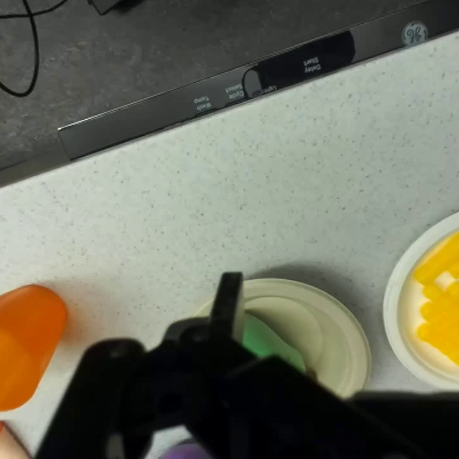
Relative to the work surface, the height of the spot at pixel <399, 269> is 1.7 centimetres.
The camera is 35.3 centimetres above the work surface.
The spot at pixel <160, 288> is 0.0 centimetres above the work surface.
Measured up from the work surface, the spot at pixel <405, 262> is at 1.7 centimetres.
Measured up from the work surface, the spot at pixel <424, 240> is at 1.7 centimetres.
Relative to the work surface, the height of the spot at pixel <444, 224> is 1.6 centimetres.
